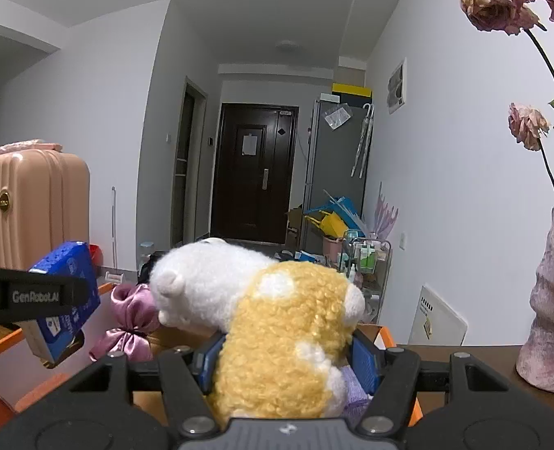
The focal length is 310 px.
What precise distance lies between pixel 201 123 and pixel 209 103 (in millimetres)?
378

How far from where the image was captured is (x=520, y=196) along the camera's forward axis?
64.0 centimetres

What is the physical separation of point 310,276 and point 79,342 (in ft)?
0.895

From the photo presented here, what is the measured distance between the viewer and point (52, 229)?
310mm

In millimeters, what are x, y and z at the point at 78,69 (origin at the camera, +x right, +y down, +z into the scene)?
(-1986, -1646, 2302)

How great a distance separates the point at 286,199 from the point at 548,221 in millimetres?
4176

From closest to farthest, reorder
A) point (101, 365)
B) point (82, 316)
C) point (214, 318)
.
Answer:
1. point (101, 365)
2. point (214, 318)
3. point (82, 316)

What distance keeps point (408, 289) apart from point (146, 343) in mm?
1407

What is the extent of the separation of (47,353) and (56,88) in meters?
3.465

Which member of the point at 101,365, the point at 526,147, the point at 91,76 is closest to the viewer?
the point at 101,365

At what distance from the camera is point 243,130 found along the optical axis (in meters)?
4.531

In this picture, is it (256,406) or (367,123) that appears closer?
(256,406)

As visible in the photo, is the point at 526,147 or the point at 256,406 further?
the point at 526,147

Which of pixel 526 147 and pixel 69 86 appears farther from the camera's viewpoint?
pixel 69 86

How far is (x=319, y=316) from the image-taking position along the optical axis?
114 millimetres

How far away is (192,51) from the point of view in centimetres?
306.1

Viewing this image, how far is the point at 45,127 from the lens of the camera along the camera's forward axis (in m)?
2.387

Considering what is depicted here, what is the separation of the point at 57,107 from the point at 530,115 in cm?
348.5

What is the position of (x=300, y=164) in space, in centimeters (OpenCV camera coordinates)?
(34.3, -91.2, 456.2)

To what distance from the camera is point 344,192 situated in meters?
2.803

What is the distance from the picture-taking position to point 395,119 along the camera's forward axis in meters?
1.945

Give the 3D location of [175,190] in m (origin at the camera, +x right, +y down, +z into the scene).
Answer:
(-1.207, -0.428, 3.504)

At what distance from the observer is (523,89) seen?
59.0 centimetres
